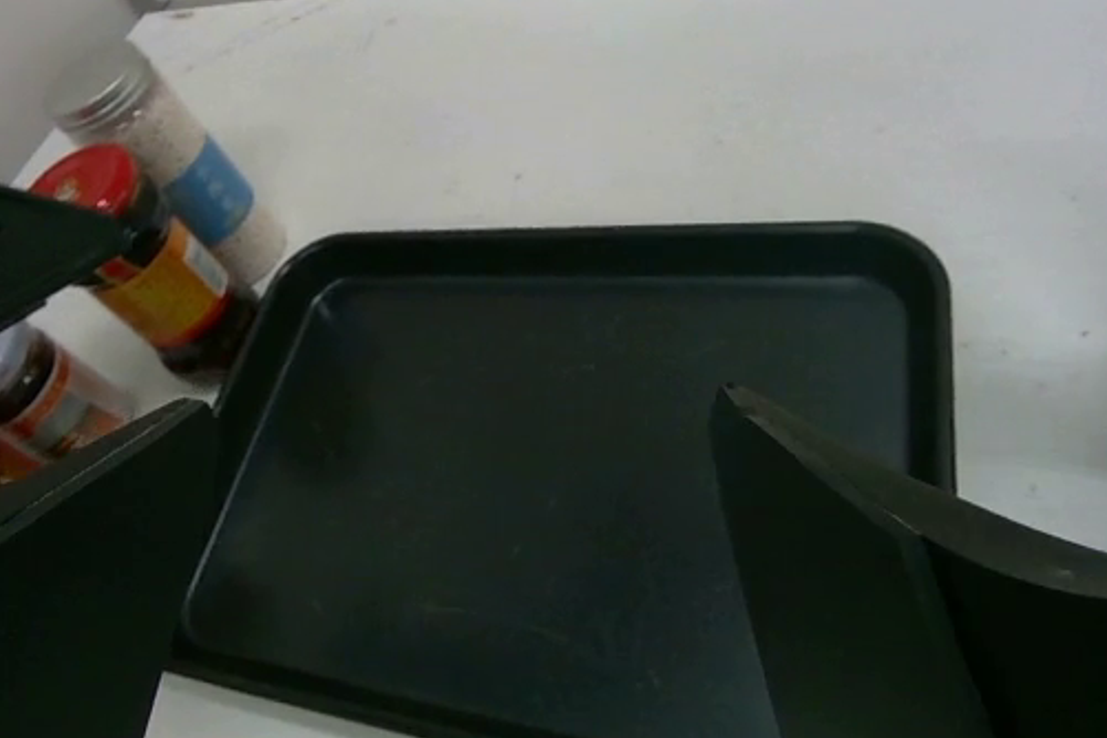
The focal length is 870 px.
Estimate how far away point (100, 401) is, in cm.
47.2
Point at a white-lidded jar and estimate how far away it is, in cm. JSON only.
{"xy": [111, 96], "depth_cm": 42.7}
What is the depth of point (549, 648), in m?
0.34
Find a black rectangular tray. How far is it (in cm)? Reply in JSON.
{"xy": [469, 549], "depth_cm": 37.7}
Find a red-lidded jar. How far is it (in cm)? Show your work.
Pixel: (164, 288)
Opposite edges: (57, 161), (232, 361)
Apparent span = sqrt((232 - 57)**2 + (361 - 161)**2) = 266 px
Real span ~ 13.4 cm
Depth = focal length * real span / apparent span = 870 * 13.4 / 266 = 43.8 cm
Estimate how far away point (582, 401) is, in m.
0.40
